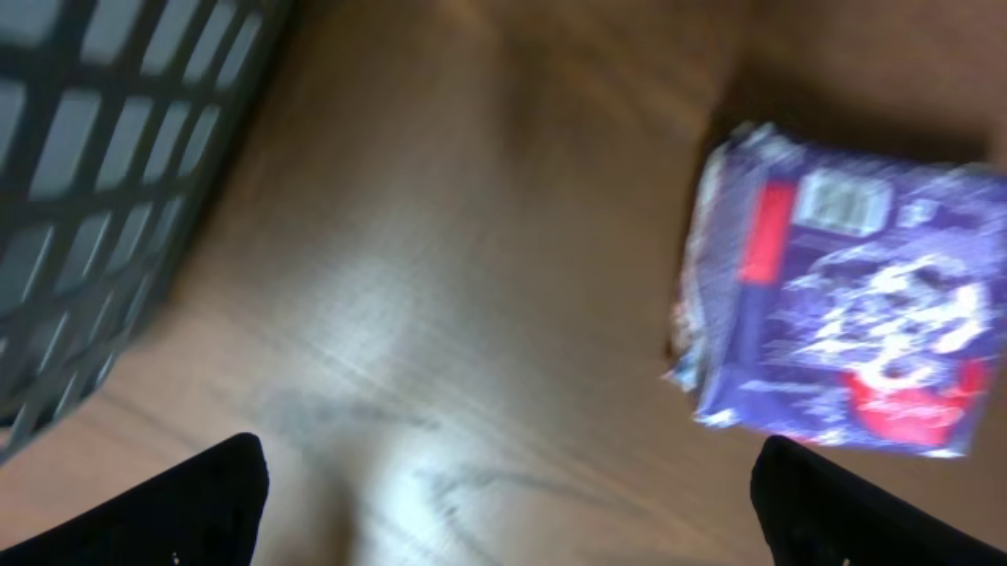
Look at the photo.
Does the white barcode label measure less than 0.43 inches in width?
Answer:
no
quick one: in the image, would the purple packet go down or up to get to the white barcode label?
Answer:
up
